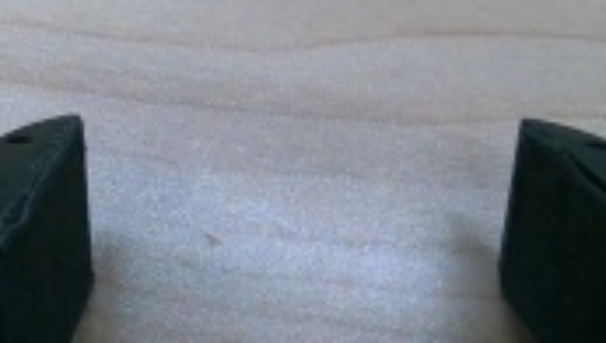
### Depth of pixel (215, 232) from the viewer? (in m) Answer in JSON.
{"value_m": 0.109}

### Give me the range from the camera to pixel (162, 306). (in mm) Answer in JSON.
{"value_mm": 104}

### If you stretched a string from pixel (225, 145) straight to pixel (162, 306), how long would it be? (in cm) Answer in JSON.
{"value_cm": 2.7}

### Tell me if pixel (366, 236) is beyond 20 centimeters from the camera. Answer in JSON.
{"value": false}

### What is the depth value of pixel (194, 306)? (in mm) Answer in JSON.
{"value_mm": 104}

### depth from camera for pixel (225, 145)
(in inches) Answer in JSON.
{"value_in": 4.6}

